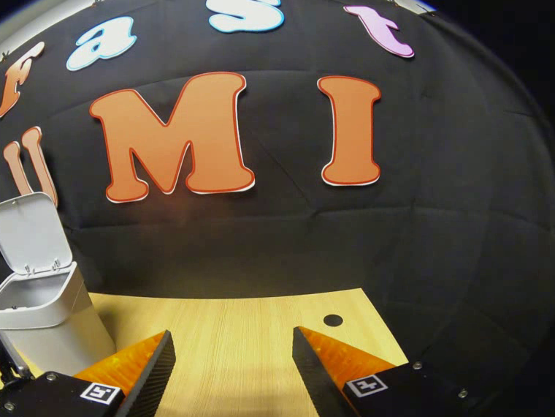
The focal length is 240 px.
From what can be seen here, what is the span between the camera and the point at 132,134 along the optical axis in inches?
16.17

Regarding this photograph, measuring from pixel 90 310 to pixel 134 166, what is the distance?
374 mm

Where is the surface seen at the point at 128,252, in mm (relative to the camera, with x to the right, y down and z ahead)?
(-387, 126, 512)

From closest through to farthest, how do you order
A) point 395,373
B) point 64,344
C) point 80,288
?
point 395,373, point 64,344, point 80,288

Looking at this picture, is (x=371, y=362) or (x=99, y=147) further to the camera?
(x=99, y=147)

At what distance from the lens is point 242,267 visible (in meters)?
0.57

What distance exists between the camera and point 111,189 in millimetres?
446

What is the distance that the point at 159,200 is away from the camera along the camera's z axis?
0.48 m

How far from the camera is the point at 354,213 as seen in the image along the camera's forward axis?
549 millimetres

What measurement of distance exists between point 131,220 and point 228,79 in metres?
0.43

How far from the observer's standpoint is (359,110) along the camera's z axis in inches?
18.22

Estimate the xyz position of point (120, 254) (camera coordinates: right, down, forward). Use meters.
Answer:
(-0.416, 0.135, 0.512)

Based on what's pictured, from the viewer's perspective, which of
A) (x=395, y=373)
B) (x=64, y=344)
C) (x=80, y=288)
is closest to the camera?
(x=395, y=373)

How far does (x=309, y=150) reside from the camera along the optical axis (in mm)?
483

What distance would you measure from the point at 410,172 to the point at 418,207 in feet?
0.37

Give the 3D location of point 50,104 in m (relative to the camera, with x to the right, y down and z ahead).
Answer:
(-0.553, -0.349, 0.335)

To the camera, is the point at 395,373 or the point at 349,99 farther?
the point at 349,99

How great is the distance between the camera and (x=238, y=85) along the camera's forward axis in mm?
414

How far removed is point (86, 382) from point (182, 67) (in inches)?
21.68

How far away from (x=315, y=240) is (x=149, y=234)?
405 millimetres

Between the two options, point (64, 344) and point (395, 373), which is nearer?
point (395, 373)

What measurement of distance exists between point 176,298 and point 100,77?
28.31 inches

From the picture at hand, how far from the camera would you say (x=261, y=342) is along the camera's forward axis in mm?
467
